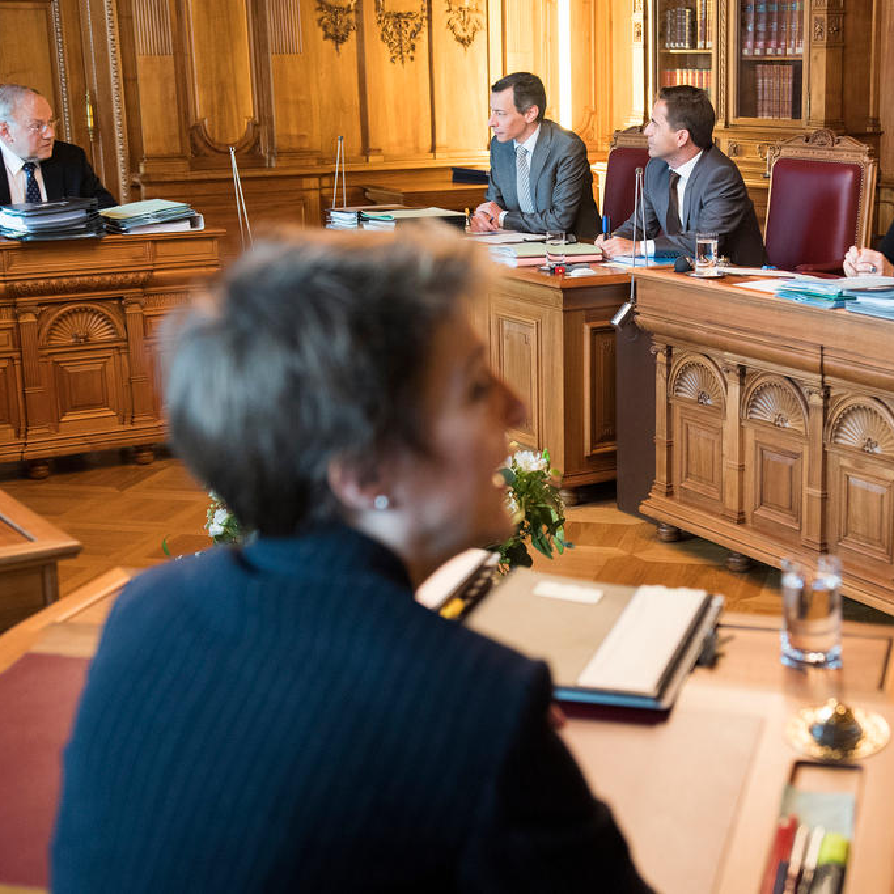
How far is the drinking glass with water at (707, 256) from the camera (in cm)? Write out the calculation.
Opposite edges: (707, 234), (707, 277)
Real size ≈ 12.0 cm
Size in pixels = 277 - 234 = 43 px
Focal length ≈ 1400 px
Distance = focal length * real size / size in pixels = 1400 * 12.0 / 43 = 390.7 cm
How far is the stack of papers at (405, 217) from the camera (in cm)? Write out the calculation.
Opposite edges: (359, 218), (467, 218)
Real size ≈ 40.0 cm
Size in pixels = 467 - 359 = 108 px
Distance = focal length * real size / size in pixels = 1400 * 40.0 / 108 = 518.5 cm
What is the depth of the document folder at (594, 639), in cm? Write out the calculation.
Opposite edges: (465, 620), (704, 647)
Real size ≈ 26.1 cm
Size in pixels = sqrt((704 - 465)^2 + (647 - 620)^2) = 241 px
Distance = focal length * real size / size in pixels = 1400 * 26.1 / 241 = 151.6 cm
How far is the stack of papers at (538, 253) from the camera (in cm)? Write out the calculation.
Opposite edges: (490, 256), (598, 250)
Real size ≈ 35.6 cm
Size in pixels = sqrt((598 - 490)^2 + (256 - 250)^2) = 108 px
Distance = focal length * real size / size in pixels = 1400 * 35.6 / 108 = 461.5 cm
